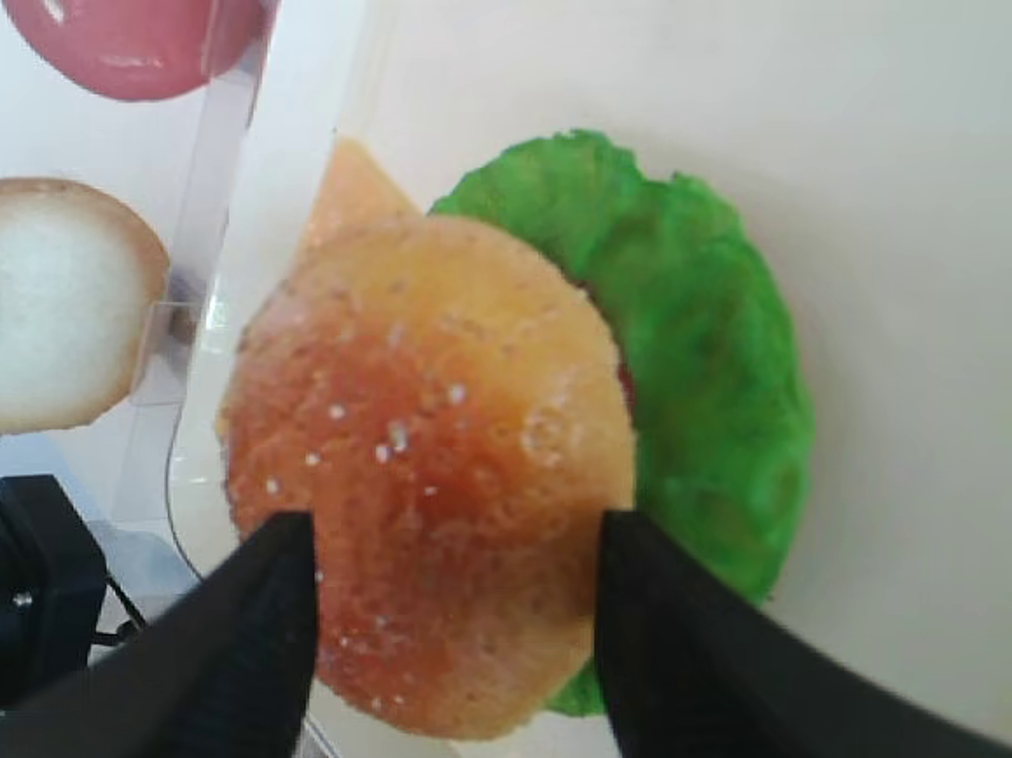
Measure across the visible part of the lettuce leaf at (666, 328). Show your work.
True span ≈ 9.3 cm
Endpoints: (535, 140), (797, 517)
Span in the image = √((797 − 535)² + (517 − 140)²) = 459 px
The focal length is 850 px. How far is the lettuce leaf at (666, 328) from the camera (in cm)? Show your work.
Distance from the camera = focal length × true span ÷ span in the image = 850 × 9.3 ÷ 459 = 17.2 cm
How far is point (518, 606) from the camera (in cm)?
12.6
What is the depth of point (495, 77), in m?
0.218
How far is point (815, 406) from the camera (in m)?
0.162
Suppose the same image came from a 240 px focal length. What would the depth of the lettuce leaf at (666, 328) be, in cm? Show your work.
Distance from the camera = focal length × true span ÷ span in the image = 240 × 9.3 ÷ 459 = 4.9 cm
